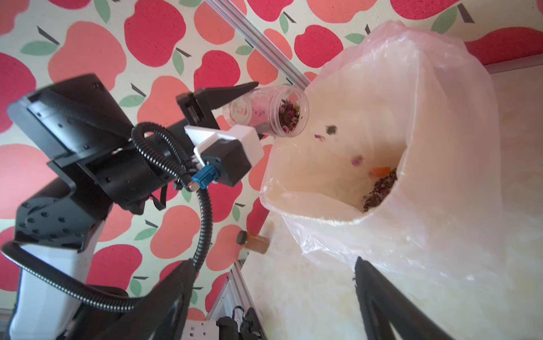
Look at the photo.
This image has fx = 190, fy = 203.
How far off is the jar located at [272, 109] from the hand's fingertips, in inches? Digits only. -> 5.2
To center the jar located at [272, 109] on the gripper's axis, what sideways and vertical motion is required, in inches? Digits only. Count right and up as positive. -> [-0.1, 2.0]
